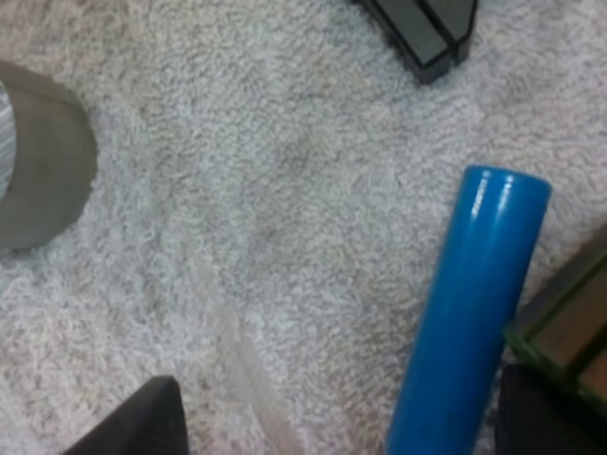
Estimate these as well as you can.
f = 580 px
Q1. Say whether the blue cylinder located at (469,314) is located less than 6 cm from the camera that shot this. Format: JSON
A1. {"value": false}

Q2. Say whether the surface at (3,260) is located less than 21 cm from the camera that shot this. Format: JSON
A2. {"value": true}

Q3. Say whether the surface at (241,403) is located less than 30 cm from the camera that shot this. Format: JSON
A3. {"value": true}

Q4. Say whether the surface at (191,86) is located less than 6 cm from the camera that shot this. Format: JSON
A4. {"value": false}

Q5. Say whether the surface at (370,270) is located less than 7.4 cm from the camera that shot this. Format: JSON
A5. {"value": false}

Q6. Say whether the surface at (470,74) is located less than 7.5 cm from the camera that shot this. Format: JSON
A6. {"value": false}

